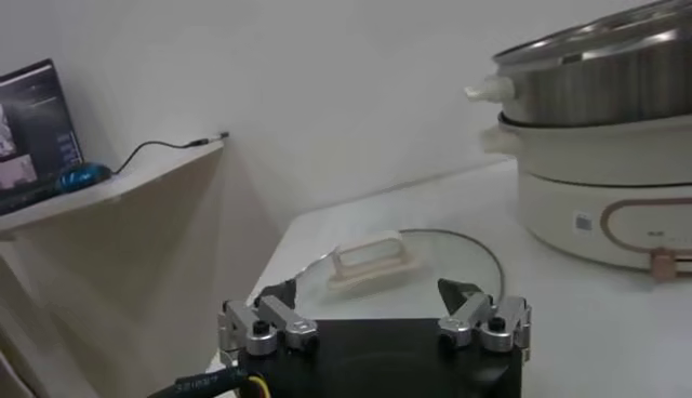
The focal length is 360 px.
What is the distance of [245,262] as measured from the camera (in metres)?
0.867

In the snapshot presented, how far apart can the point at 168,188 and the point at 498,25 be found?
77.5 cm

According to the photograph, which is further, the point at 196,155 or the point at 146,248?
the point at 146,248

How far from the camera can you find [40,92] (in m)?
0.739

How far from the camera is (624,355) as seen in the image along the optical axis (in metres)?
0.259

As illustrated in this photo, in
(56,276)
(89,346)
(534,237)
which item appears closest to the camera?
(534,237)

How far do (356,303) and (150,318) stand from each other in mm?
791

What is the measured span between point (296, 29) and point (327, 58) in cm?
7.9

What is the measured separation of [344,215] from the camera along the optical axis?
69.3cm

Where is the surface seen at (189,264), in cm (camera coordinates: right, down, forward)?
(-39.6, 15.9, 88.8)

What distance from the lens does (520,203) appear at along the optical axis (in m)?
0.443

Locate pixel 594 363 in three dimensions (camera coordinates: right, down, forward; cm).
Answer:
(18.2, 12.1, 26.0)

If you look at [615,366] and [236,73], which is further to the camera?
[236,73]

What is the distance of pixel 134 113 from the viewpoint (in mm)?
777

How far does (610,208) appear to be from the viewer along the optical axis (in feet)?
1.028

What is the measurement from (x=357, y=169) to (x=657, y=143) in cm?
53.7

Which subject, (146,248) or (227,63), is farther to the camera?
(146,248)

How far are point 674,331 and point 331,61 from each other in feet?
2.076

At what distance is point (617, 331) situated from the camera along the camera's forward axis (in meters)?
0.278

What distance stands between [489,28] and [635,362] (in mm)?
587

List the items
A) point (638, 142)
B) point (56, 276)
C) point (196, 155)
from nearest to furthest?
point (638, 142) → point (196, 155) → point (56, 276)

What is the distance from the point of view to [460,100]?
69.3cm

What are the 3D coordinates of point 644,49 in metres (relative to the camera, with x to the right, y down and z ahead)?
(0.212, -0.108, 0.252)
